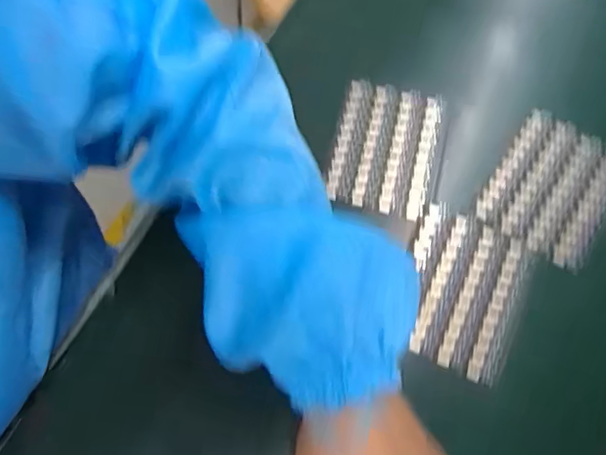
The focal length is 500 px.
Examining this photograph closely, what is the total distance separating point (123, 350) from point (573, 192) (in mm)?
388

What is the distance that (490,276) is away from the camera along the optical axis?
35.2 centimetres

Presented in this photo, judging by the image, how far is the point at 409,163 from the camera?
14.91 inches

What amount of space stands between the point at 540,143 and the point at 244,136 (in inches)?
9.52

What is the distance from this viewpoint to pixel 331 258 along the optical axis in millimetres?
244

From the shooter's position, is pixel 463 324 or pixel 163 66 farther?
pixel 463 324

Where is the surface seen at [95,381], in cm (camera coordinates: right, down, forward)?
(-17.6, 13.1, 41.7)

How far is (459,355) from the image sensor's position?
0.334 meters

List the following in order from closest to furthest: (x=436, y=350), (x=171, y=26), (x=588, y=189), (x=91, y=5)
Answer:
1. (x=91, y=5)
2. (x=171, y=26)
3. (x=436, y=350)
4. (x=588, y=189)

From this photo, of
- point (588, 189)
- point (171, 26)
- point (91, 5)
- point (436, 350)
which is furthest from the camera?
point (588, 189)

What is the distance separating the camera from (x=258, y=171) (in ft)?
0.853

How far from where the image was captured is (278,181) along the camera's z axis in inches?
10.16

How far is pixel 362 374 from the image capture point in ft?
0.788

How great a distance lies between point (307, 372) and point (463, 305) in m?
0.155

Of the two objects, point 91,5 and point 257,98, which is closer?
point 91,5

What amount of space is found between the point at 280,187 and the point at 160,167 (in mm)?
75

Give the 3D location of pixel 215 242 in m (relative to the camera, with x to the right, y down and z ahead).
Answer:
(-0.047, 0.008, 0.268)

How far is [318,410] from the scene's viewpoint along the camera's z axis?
239 mm

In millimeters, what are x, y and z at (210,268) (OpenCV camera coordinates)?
(-50, 22, 266)

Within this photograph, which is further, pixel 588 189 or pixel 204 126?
pixel 588 189

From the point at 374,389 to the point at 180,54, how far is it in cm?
19.3

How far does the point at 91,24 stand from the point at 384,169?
0.225 m

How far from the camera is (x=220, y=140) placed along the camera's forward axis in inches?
10.26
